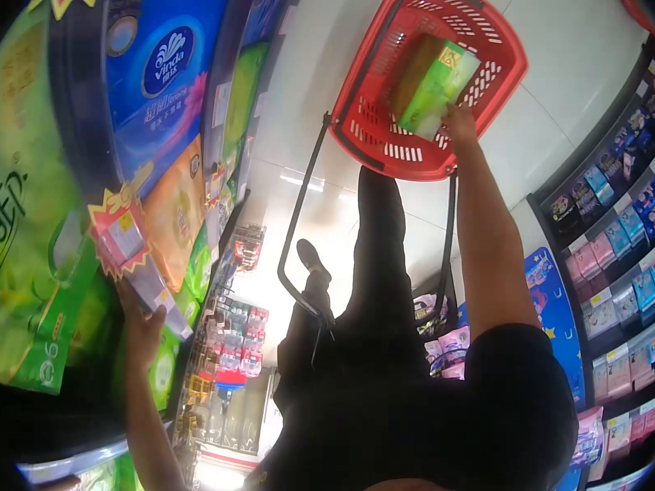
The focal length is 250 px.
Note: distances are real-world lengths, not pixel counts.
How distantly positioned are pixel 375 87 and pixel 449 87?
30.0 cm

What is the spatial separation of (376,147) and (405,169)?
9.3cm

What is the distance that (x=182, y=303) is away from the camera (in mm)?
653

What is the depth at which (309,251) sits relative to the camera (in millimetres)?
1248

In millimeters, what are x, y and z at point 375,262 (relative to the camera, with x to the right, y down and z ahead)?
(111, 40, 581)

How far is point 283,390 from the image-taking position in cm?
53.2

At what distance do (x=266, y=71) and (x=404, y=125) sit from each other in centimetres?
43.0

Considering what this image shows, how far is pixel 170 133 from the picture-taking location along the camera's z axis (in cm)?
30.7

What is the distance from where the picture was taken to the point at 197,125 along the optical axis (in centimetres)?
39.8

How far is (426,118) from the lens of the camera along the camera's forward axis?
0.522m

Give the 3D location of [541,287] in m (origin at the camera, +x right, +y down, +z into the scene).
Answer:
(0.884, 0.177, 0.755)

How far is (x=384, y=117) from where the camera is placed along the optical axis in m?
0.691

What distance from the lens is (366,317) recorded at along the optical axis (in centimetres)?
52.6

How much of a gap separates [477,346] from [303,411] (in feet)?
1.361

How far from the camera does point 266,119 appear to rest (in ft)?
2.921

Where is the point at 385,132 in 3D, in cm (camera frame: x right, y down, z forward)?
(16.3, -32.2, 65.6)
